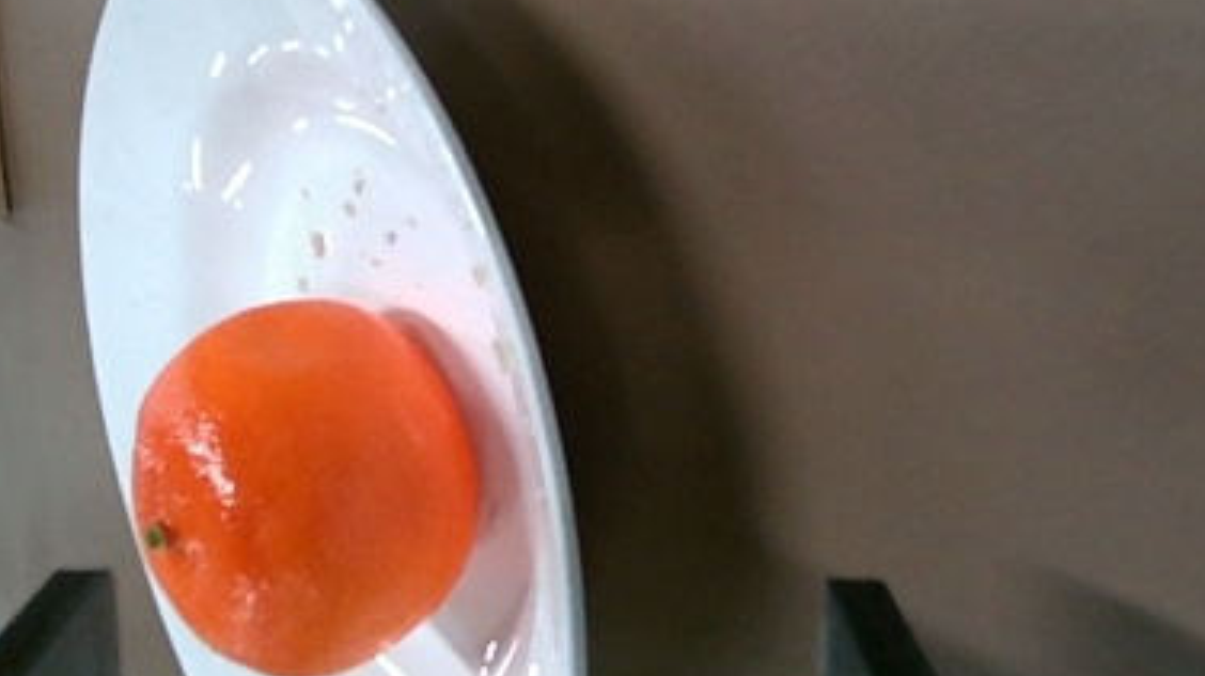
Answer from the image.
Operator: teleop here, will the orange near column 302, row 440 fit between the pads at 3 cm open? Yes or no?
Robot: no
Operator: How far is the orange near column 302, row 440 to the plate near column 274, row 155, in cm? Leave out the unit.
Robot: 9.6
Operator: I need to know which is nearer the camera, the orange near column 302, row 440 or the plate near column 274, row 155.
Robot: orange
